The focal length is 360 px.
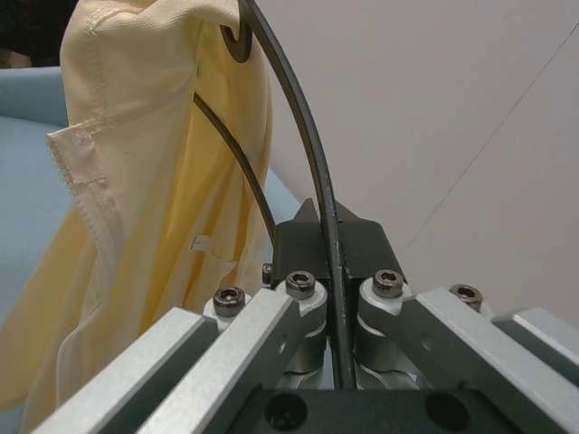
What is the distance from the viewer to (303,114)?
0.526 ft

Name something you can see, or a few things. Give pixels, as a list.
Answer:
- black hanger (316,163)
